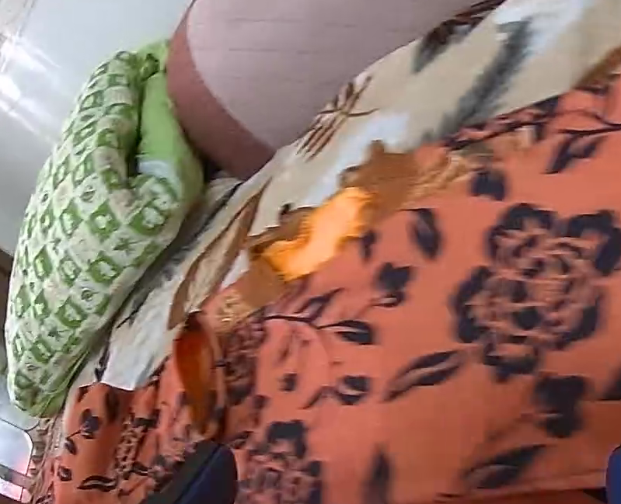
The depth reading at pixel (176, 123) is 59 centimetres.
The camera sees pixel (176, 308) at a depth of 50 centimetres.
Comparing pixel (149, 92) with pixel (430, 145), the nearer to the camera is pixel (430, 145).
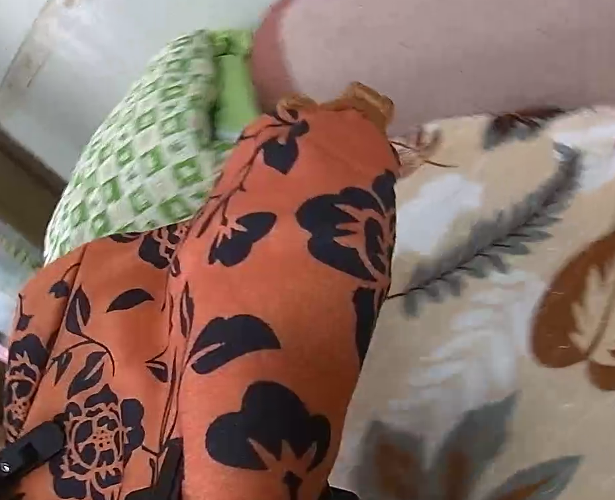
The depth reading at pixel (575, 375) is 22 centimetres.
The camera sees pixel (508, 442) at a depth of 21 centimetres.
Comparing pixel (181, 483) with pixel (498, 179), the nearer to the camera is pixel (181, 483).
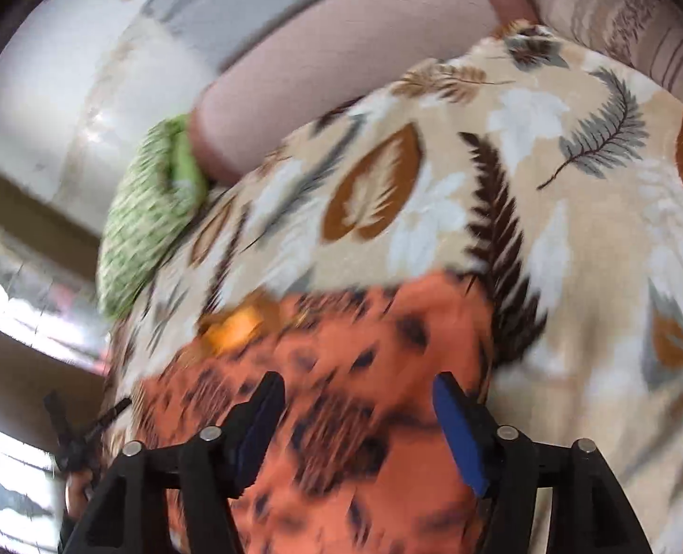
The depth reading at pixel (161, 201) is 50 centimetres.
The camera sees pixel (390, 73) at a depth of 40 centimetres.
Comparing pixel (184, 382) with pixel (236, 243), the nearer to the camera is pixel (184, 382).
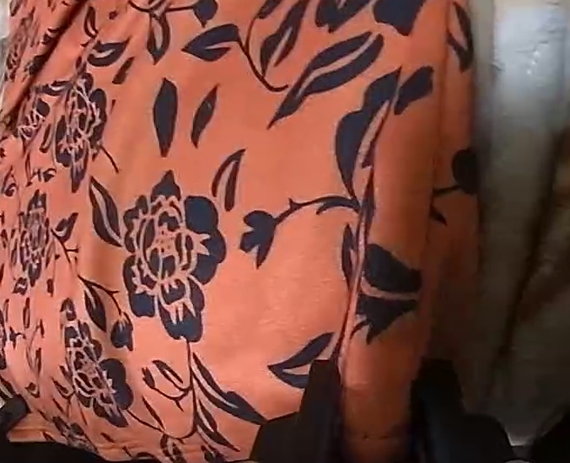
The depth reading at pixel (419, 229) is 11 centimetres.
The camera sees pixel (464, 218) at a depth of 12 centimetres.
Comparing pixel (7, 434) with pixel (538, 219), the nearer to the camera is pixel (538, 219).
